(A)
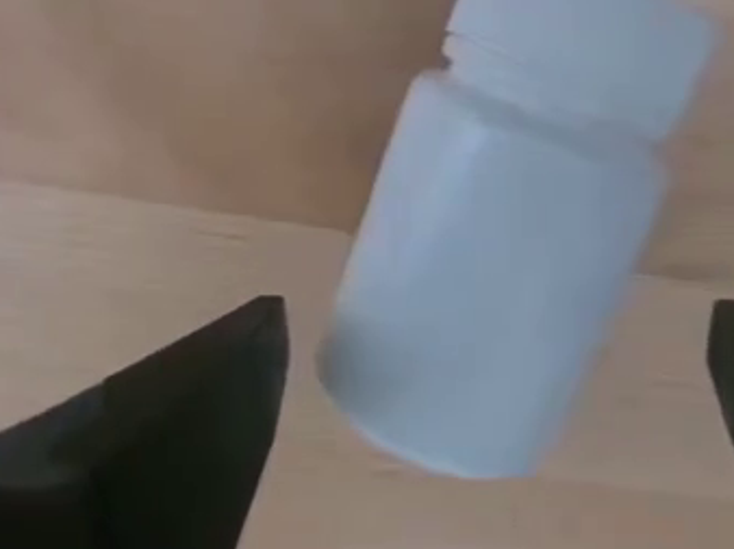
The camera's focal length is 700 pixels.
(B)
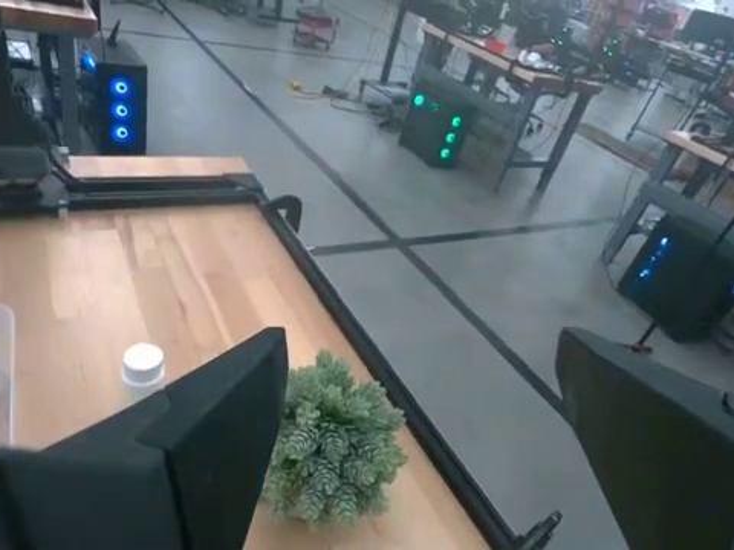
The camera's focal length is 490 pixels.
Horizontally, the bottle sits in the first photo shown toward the right.
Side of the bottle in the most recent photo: left.
